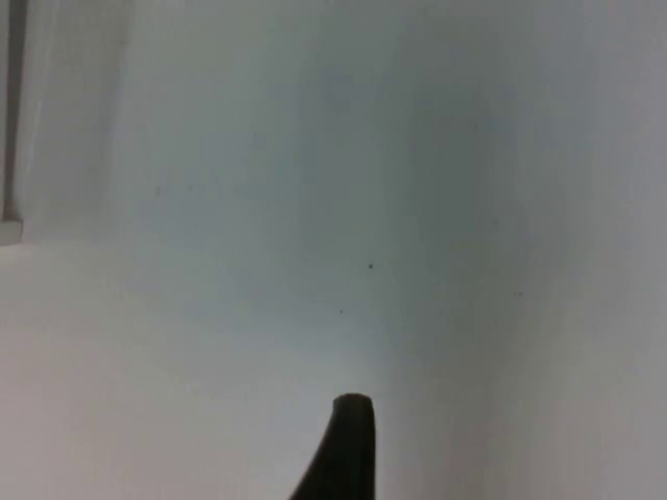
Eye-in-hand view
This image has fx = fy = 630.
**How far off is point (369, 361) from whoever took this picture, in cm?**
31.1 centimeters.

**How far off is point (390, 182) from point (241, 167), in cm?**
7.4 centimeters.

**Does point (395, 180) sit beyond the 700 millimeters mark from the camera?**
No.

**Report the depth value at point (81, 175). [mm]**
318 millimeters.

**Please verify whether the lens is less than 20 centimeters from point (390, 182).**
No.

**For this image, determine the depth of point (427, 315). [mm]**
311 millimeters.

